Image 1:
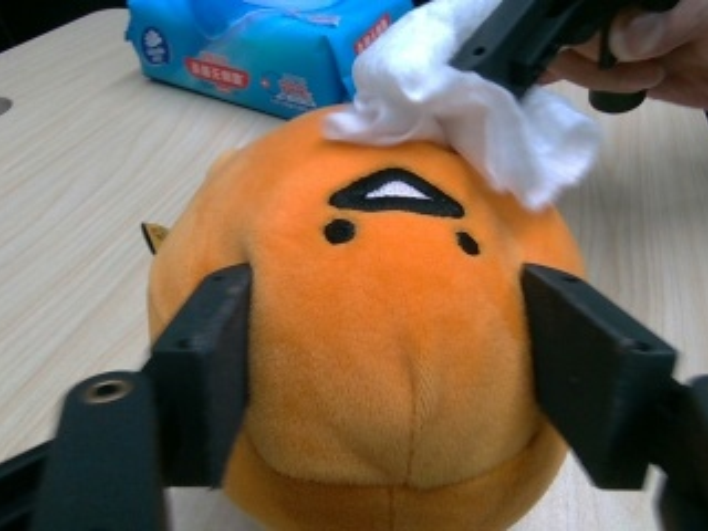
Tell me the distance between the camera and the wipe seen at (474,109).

0.109 metres

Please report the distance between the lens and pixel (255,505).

0.087 metres

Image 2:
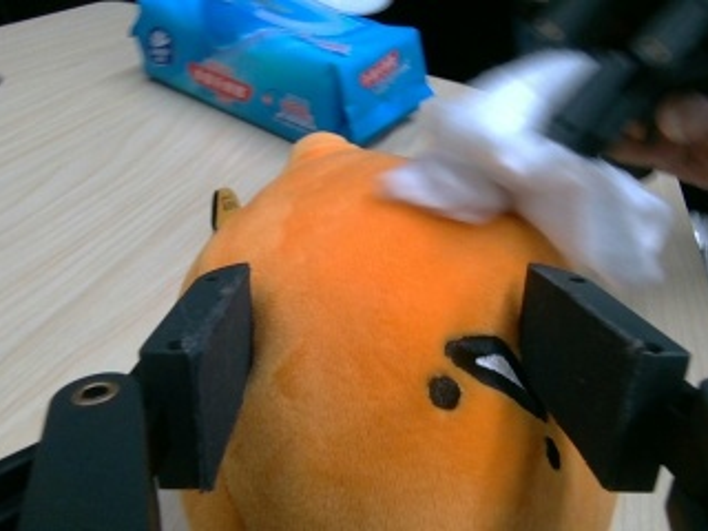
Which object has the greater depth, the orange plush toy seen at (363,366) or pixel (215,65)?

pixel (215,65)

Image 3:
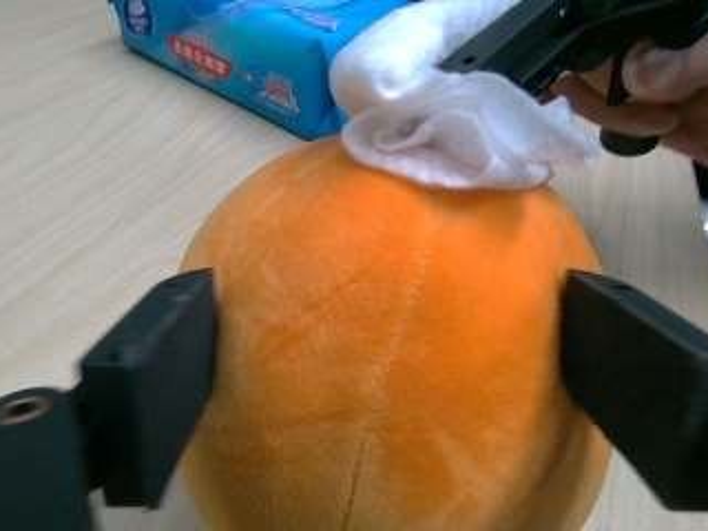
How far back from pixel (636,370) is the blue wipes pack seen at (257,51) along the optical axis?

0.210 metres

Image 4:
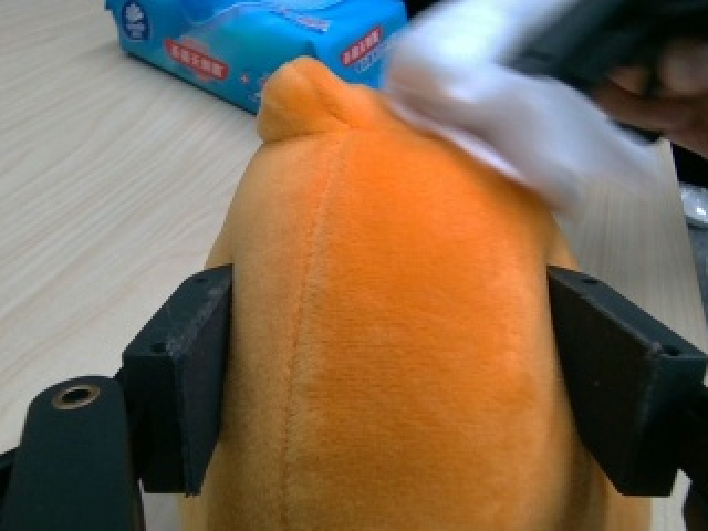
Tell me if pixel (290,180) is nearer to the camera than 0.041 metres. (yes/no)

no

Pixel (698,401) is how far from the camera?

0.067 metres

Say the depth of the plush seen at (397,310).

0.078 metres

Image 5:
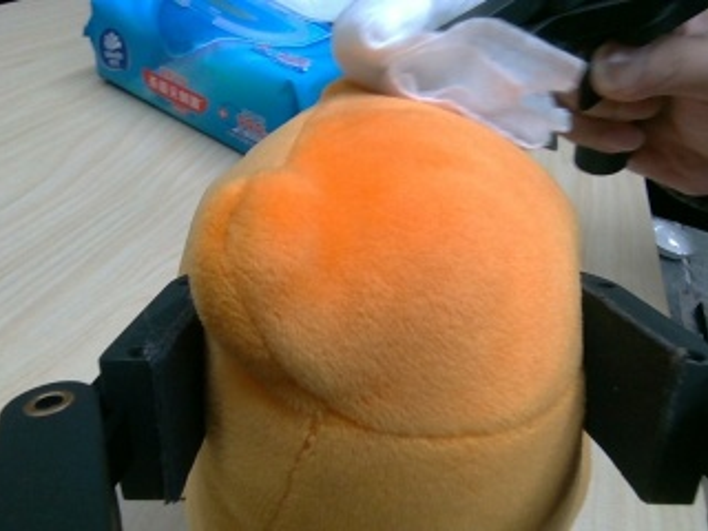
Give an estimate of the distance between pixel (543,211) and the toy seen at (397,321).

0.032 metres

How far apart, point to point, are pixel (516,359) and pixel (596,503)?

0.157 metres

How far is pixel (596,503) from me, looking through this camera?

0.184 metres

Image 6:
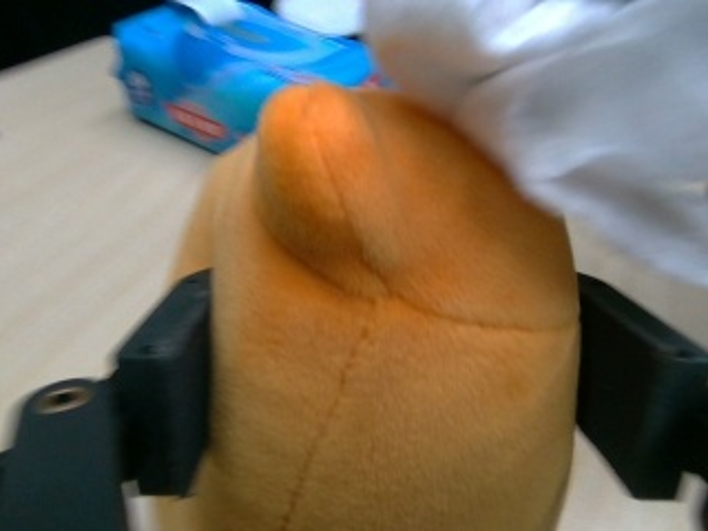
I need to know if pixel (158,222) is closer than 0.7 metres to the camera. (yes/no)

yes

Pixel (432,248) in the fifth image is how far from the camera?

0.066 metres

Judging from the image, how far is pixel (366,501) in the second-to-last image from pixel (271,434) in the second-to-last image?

0.016 metres

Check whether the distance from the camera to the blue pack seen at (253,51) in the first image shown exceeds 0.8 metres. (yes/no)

no

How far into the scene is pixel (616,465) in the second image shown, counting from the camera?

0.072 metres

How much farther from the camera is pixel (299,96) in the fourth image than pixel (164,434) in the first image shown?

0.029 metres

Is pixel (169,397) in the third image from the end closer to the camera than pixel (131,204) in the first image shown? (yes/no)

yes

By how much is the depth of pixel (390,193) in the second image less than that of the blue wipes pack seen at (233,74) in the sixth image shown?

0.193 metres

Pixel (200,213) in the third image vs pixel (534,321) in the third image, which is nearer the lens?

pixel (534,321) in the third image

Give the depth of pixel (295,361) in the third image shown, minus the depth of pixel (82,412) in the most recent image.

0.020 metres

